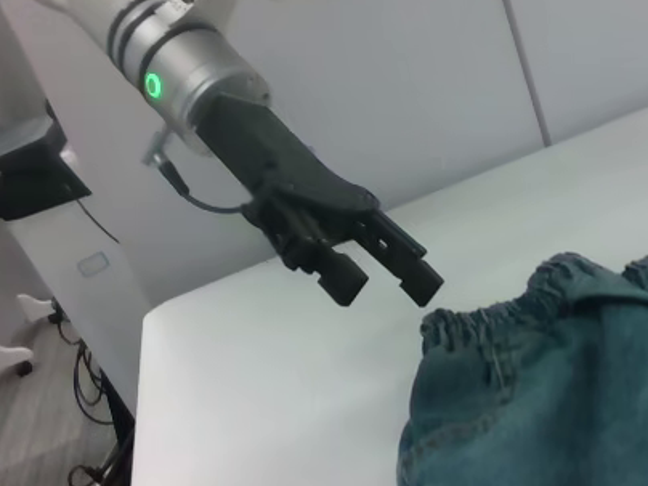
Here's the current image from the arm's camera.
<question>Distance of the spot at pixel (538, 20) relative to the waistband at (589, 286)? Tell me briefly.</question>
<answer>Approximately 39.5 centimeters.</answer>
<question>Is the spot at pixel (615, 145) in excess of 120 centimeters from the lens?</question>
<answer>No.</answer>
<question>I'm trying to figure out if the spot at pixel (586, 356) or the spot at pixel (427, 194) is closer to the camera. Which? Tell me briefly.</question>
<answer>The spot at pixel (586, 356) is nearer the lens.</answer>
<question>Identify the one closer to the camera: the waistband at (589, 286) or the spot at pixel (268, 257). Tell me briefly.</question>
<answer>I'd say the waistband at (589, 286).</answer>
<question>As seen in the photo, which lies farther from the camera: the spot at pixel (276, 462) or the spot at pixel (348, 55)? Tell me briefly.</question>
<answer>That would be the spot at pixel (348, 55).</answer>
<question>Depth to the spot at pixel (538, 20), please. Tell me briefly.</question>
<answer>Maybe 83.5 centimeters.</answer>
